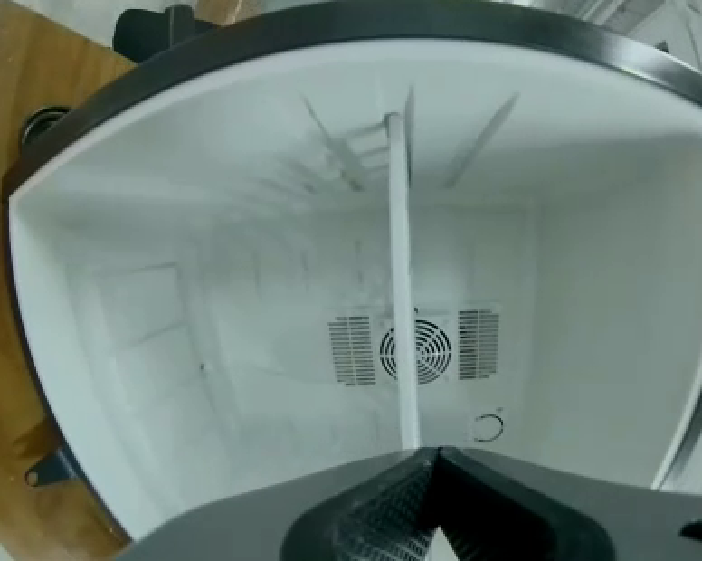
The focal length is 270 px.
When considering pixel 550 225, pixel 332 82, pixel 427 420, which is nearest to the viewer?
pixel 332 82

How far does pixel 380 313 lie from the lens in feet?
0.978

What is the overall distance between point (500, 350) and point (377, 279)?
16.3cm

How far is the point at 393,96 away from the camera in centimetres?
10.4

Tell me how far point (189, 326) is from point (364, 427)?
242 millimetres

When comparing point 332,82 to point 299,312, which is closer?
point 332,82

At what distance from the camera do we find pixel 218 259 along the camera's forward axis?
33.0 cm

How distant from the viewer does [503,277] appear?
0.263 m

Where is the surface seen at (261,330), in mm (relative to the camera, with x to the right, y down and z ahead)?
(-108, 57, 331)

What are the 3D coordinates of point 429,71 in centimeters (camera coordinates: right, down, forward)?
(2.3, -7.6, 8.6)

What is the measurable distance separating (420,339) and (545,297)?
14.7 cm

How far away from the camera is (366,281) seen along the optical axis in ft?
0.977

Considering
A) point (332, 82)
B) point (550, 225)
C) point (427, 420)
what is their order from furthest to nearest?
point (427, 420)
point (550, 225)
point (332, 82)

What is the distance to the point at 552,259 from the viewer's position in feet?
0.752

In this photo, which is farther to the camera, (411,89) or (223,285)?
(223,285)

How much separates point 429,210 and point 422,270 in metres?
0.063

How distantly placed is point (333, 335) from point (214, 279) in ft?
0.521

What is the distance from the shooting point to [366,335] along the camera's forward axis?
0.305 metres

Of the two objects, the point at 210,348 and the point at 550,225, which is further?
the point at 210,348

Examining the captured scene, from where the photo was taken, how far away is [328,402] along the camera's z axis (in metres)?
0.327

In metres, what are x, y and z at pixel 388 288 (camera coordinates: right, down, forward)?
(0.039, 0.008, 0.293)

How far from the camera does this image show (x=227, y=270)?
0.329 m

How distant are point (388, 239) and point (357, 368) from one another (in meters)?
0.151
